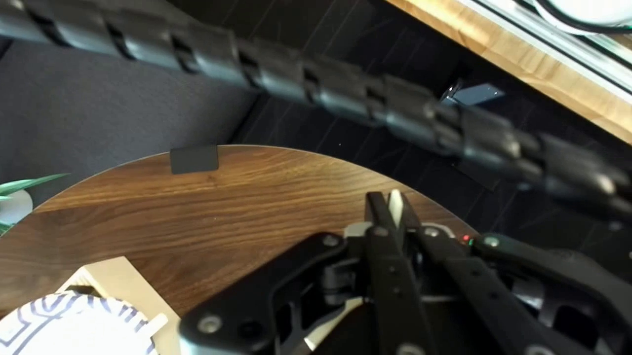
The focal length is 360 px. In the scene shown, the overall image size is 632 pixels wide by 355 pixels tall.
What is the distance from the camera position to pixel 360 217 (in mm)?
369

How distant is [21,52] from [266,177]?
1067mm

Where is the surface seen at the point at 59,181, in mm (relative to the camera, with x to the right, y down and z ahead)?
(-713, 7, 997)

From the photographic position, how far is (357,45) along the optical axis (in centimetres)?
127.2

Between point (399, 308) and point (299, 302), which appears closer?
point (399, 308)

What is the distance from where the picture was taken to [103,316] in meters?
0.303

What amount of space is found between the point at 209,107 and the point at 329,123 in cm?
49.8

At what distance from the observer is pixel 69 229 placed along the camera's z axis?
38.5 centimetres

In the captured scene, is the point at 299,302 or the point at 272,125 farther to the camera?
the point at 272,125

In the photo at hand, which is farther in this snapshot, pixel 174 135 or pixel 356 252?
pixel 174 135

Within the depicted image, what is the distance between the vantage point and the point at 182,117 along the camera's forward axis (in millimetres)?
1012

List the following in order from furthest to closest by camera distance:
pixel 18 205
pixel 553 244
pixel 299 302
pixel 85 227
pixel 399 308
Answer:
pixel 553 244 → pixel 18 205 → pixel 85 227 → pixel 299 302 → pixel 399 308

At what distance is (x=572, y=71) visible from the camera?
19.55 inches

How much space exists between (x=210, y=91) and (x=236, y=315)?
1.029 metres

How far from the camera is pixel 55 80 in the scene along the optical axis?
1.006 m

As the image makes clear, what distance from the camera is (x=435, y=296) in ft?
0.342

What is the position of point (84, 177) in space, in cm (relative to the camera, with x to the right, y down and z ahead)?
(-64.0, -0.4, 99.3)

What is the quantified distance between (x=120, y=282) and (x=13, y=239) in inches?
5.83

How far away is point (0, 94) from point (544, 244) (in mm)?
1792

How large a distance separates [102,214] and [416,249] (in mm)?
369

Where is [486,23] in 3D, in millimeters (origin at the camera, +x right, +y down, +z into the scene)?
(242, -225, 523)

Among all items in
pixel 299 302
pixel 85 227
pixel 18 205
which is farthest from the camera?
pixel 18 205

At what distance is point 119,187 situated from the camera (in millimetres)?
385
